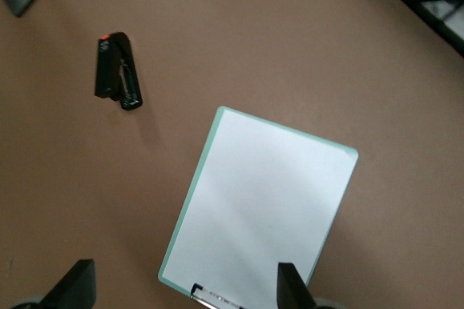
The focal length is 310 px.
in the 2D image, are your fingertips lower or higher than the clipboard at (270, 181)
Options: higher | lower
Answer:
lower
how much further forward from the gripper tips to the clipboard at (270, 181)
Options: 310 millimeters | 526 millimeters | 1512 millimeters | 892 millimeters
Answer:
310 millimeters
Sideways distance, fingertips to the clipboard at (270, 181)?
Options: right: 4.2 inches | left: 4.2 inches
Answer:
right: 4.2 inches
